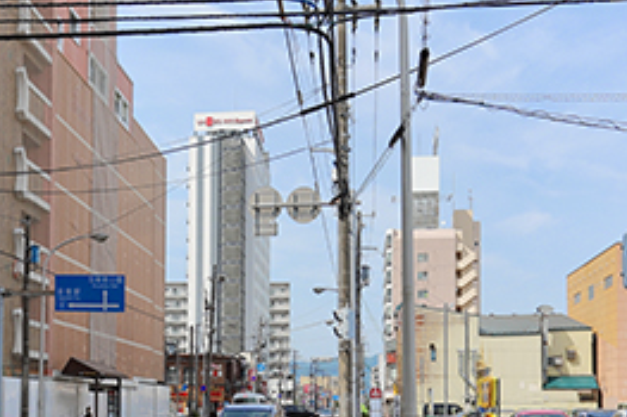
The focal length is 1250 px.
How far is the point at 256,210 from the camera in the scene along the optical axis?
32546 mm

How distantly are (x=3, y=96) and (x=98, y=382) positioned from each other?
68.8 ft

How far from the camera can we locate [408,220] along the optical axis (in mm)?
18153

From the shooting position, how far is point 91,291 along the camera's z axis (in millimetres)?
57871

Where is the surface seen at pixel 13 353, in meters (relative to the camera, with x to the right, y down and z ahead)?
(-15.44, 7.50, 63.44)

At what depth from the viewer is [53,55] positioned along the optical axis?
2884 inches

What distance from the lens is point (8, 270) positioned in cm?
6248

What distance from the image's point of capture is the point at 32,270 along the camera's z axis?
64.6 metres

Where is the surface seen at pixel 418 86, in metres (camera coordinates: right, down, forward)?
(1.88, -2.20, 22.73)

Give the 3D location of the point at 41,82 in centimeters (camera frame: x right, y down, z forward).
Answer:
(-1588, -738, 7171)

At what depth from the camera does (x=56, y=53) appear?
243ft

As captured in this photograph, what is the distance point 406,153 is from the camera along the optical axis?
18438 mm

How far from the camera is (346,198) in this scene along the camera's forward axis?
1142 inches
